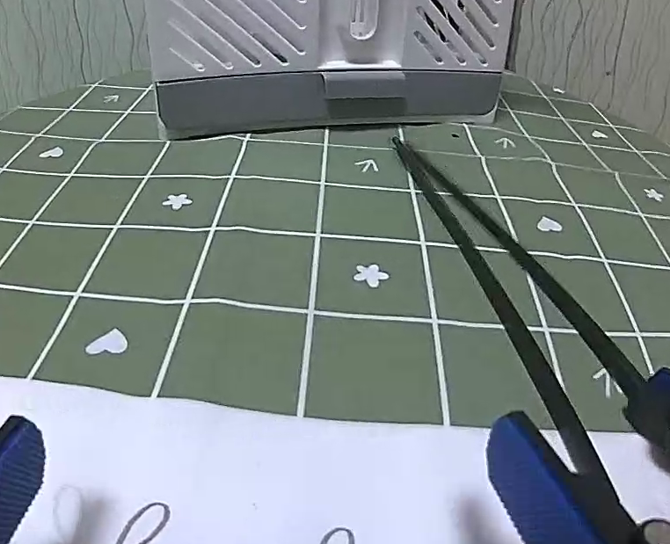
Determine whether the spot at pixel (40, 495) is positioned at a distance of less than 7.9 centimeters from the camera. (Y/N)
N

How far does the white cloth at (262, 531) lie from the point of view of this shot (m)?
~0.136 meters

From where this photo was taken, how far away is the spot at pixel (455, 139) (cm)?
~34.7 centimeters

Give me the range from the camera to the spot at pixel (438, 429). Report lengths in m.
~0.170 meters

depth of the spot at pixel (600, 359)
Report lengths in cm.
~20.0 centimeters

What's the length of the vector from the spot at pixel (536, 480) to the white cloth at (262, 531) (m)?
~0.080 meters

